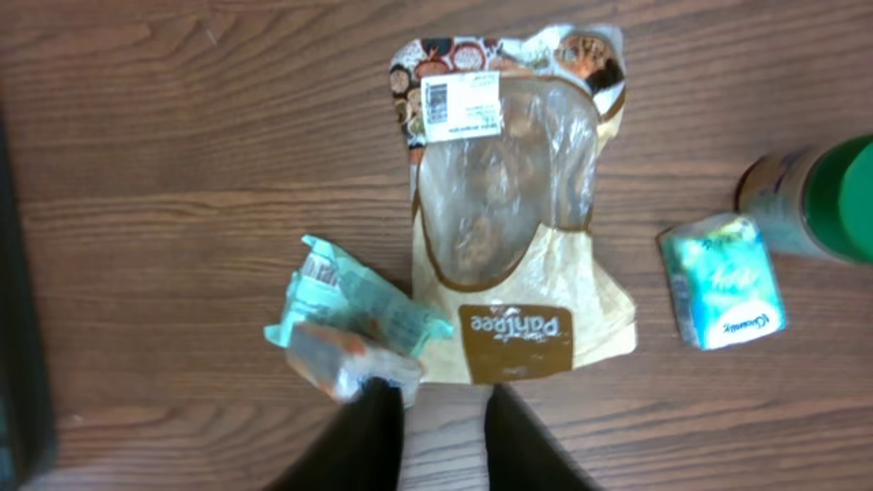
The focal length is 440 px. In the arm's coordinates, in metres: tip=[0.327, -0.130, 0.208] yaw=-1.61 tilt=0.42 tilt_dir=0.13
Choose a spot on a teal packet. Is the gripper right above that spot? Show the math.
Teal packet: at (729, 307)
Going straight down, the gripper lands at: (457, 286)
Gap right in the picture ≈ 0.165 m
Gap up in the picture ≈ -0.010 m
Picture right, in the arm's axes = (cos(yaw), sin(yaw)) = (cos(-1.61), sin(-1.61)) = (-0.039, -0.999)
Picture up, in the arm's axes = (-sin(yaw), cos(yaw)) = (0.999, -0.039)
Move = gap right · picture right + gap up · picture up = 0.165 · (-0.039, -0.999) + (-0.010) · (0.999, -0.039) = (-0.016, -0.164) m
Goal = tip + move = (0.327, -0.130) + (-0.016, -0.164) = (0.311, -0.294) m
Distance to move = √((-0.016)² + (-0.164)²) = 0.165 m
Lined up (within 0.02 m)? 0.165 ≥ 0.02, so no
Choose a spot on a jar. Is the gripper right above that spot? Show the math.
Jar: at (805, 191)
Going straight down, the gripper lands at: (457, 286)
Gap right in the picture ≈ 0.181 m
Gap up in the picture ≈ 0.058 m
Picture right, in the arm's axes = (cos(yaw), sin(yaw)) = (cos(-1.61), sin(-1.61)) = (-0.039, -0.999)
Picture up, in the arm's axes = (-sin(yaw), cos(yaw)) = (0.999, -0.039)
Move = gap right · picture right + gap up · picture up = 0.181 · (-0.039, -0.999) + 0.058 · (0.999, -0.039) = (0.051, -0.183) m
Goal = tip + move = (0.327, -0.130) + (0.051, -0.183) = (0.378, -0.313) m
Distance to move = √(0.051² + (-0.183)²) = 0.190 m
Lined up (within 0.02 m)? 0.190 ≥ 0.02, so no
